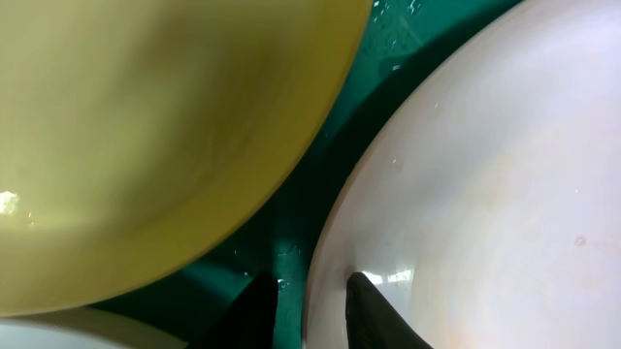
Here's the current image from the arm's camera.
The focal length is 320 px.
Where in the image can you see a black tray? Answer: I'd need a view that shows the black tray, and this one doesn't.
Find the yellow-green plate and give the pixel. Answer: 146,126
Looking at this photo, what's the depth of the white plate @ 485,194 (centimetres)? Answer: 9.3 centimetres
